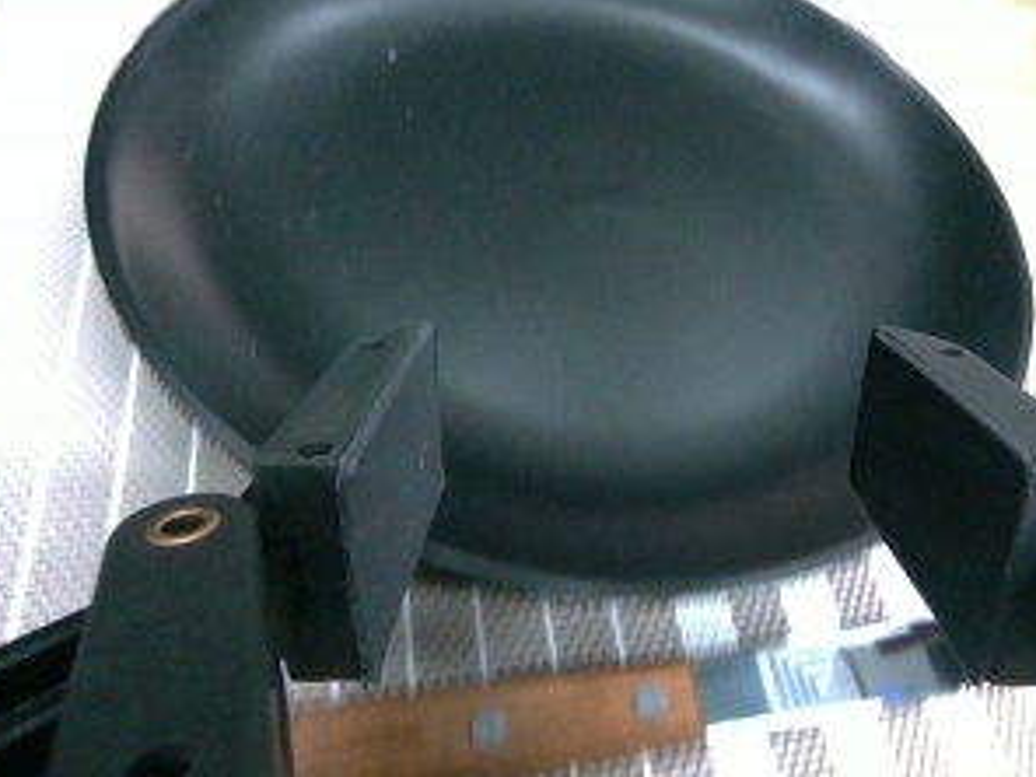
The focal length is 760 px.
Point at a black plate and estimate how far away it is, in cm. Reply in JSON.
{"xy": [540, 141], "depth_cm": 20.7}
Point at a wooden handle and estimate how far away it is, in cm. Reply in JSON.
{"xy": [537, 722], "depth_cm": 12.2}
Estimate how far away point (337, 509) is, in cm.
7.0
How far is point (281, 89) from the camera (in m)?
0.19
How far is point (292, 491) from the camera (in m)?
0.07
